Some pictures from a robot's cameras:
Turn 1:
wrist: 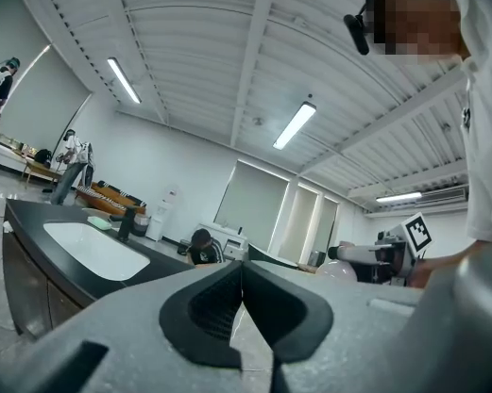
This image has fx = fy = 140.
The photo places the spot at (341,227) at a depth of 4.0 meters.
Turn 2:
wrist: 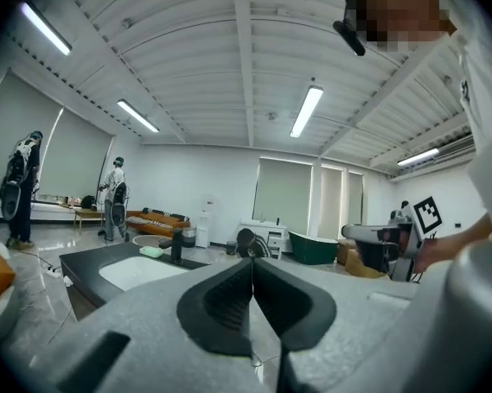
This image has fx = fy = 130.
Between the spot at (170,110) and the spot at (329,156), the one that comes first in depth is the spot at (170,110).
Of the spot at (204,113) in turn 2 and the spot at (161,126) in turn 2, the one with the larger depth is the spot at (161,126) in turn 2.
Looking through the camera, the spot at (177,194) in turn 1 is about 3.2 meters away.
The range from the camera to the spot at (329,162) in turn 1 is 2.8 meters.
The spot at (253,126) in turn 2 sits 2.8 meters from the camera.
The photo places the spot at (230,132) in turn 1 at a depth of 3.3 meters.
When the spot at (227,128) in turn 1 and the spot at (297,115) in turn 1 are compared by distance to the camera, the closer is the spot at (297,115) in turn 1.
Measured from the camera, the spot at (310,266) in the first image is 3.8 meters away.
